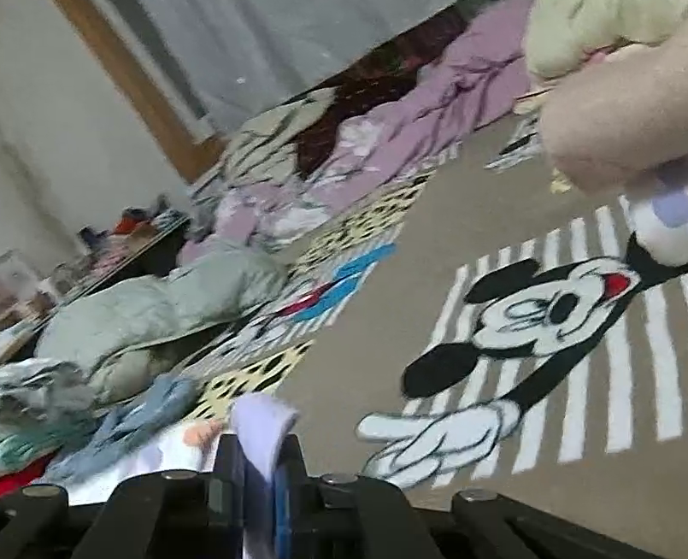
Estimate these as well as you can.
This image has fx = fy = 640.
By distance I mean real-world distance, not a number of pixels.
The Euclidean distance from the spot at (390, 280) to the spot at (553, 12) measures 0.566 meters.
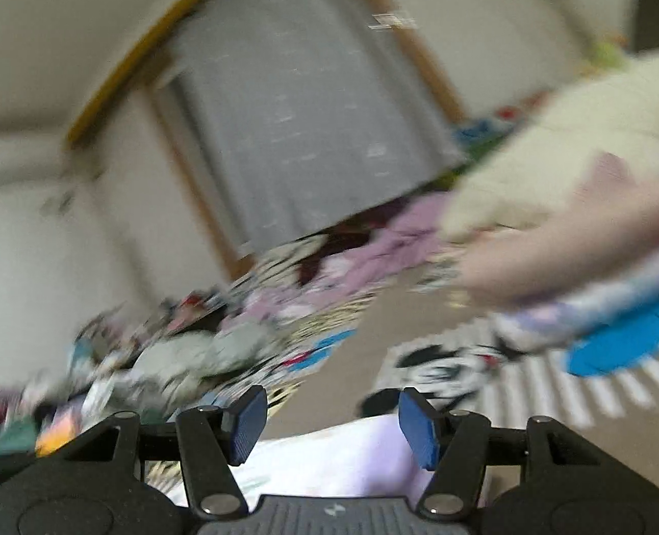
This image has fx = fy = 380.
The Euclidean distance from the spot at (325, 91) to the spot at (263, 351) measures 1.238 meters.
